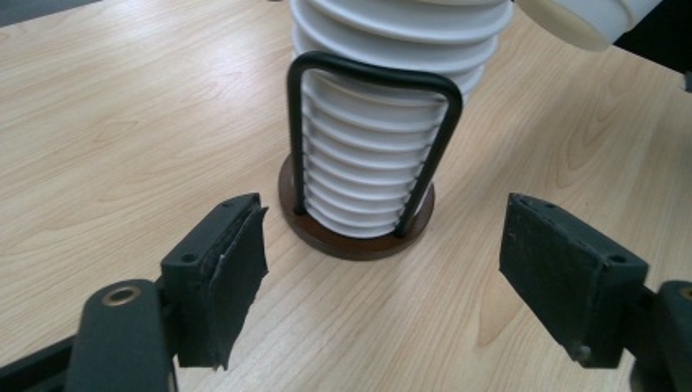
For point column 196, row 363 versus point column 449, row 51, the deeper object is point column 449, row 51.
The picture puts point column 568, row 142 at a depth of 32 centimetres.
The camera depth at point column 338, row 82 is 14 centimetres.
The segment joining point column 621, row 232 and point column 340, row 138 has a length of 24 centimetres.
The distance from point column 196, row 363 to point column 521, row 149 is 30 centimetres.
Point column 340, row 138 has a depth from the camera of 16 centimetres.
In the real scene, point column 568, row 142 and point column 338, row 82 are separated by 27 centimetres, point to point.
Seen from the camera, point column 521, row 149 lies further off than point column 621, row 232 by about 4 centimetres.
